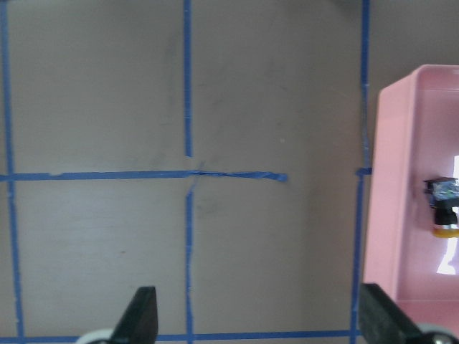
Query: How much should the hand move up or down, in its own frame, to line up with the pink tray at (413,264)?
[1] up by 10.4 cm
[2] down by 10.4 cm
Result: [2] down by 10.4 cm
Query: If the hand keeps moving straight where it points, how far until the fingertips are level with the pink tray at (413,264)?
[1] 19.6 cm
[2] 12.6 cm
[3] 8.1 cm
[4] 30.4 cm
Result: [4] 30.4 cm
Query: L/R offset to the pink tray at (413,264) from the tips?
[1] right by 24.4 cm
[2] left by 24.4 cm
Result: [1] right by 24.4 cm
